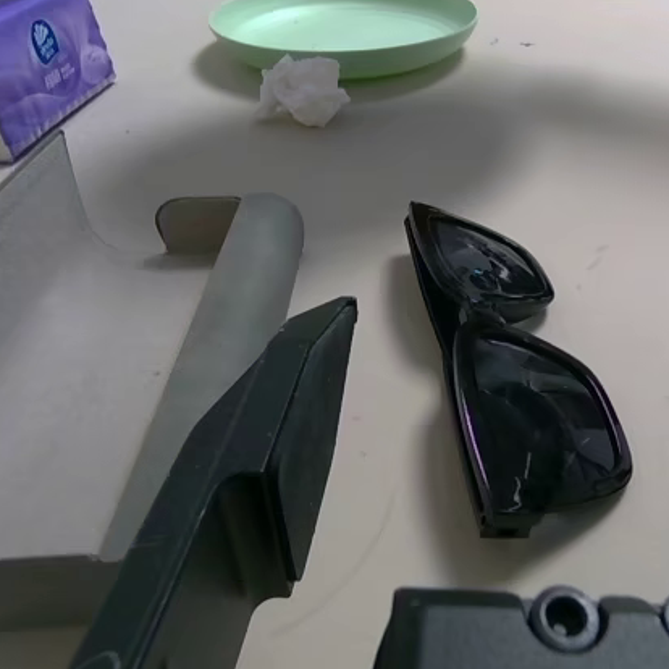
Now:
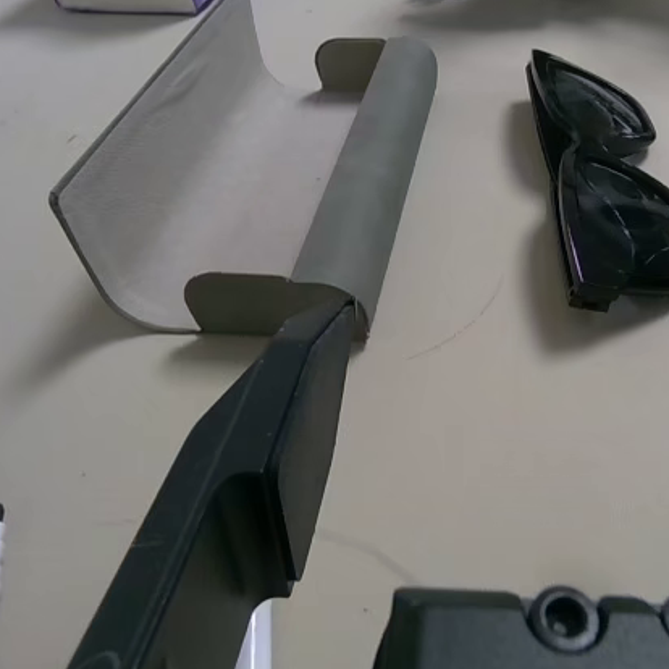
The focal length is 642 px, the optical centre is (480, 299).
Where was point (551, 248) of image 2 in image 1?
[451, 451]
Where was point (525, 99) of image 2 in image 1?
[406, 256]
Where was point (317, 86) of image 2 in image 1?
[159, 249]
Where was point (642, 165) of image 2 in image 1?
[543, 331]
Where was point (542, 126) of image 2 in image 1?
[427, 291]
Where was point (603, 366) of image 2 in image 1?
hidden
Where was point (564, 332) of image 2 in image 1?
[479, 560]
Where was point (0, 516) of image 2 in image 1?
out of view
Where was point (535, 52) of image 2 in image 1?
[414, 205]
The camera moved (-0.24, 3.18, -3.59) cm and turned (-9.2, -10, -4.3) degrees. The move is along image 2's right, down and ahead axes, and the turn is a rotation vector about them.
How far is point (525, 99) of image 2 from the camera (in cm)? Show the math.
In image 1: (406, 256)
Lens distortion: small
With the camera's turn undone = (406, 256) rotated by (9.2, 10, 4.3) degrees = (526, 149)
Parallax in y = 149 - 99 = 50 px
Pixels from centre = 149 - 299 = -150 px
Depth = (focal length · move down - pixels from centre · move ahead) / parallax = (642 · 3.18 - (-150) · (-3.59)) / 50 = (2041.56 - 538.5) / 50 = 1503.06 / 50 = 30.1 cm
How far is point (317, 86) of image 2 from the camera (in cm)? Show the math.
In image 1: (159, 249)
Lens distortion: small
With the camera's turn undone = (159, 249) rotated by (9.2, 10, 4.3) degrees = (291, 131)
Parallax in y = 131 - 86 = 45 px
Pixels from centre = 131 - 299 = -168 px
Depth = (focal length · move down - pixels from centre · move ahead) / parallax = (642 · 3.18 - (-168) · (-3.59)) / 45 = (2041.56 - 603.12) / 45 = 1438.44 / 45 = 32.0 cm
